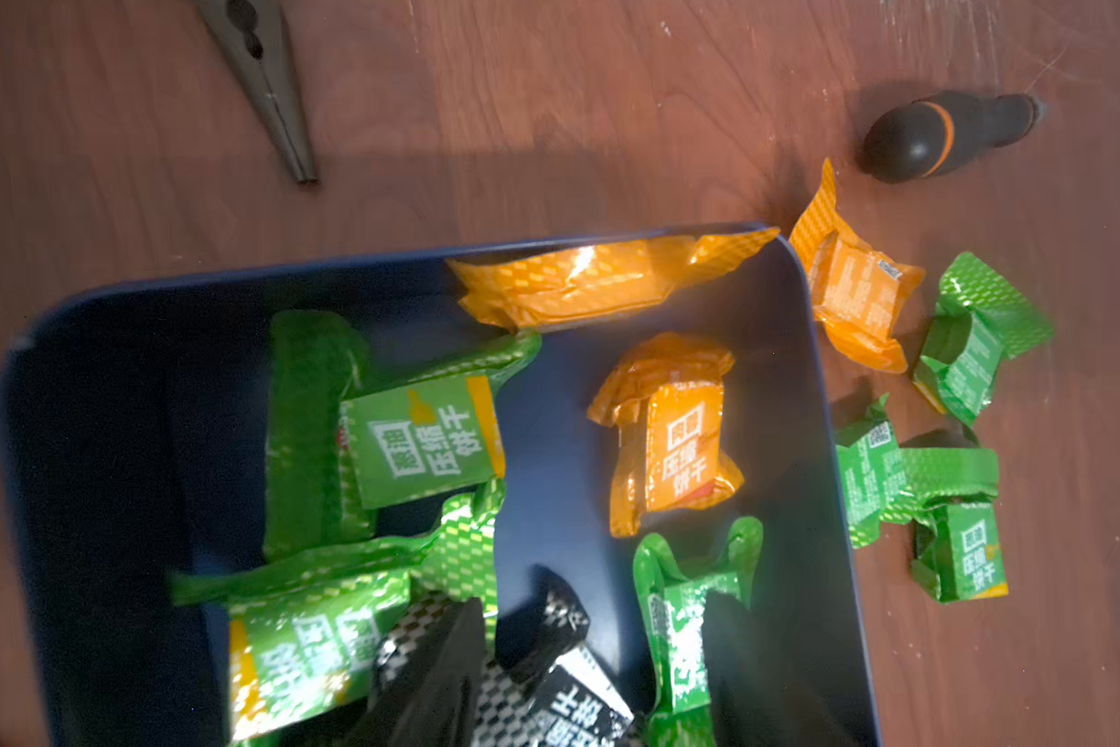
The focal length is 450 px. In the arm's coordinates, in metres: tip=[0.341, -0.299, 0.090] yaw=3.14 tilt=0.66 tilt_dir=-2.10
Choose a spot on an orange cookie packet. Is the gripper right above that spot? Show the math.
Orange cookie packet: pixel (658, 398)
Going straight down, the gripper lands at: (527, 520)
Error right in the picture ≈ 0.038 m
Error up in the picture ≈ 0.040 m
Picture right, in the arm's axes = (cos(yaw), sin(yaw)) = (cos(3.14), sin(3.14)) = (-1.000, 0.002)
Picture up, in the arm's axes = (-sin(yaw), cos(yaw)) = (-0.002, -1.000)
Move = error right · picture right + error up · picture up = 0.038 · (-1.000, 0.002) + 0.040 · (-0.002, -1.000) = (-0.038, -0.040) m
Target = tip + move = (0.341, -0.299) + (-0.038, -0.040) = (0.303, -0.339) m
Length of the move = √((-0.038)² + (-0.040)²) = 0.055 m
Lined up (within 0.02 m)? 0.055 ≥ 0.02, so no
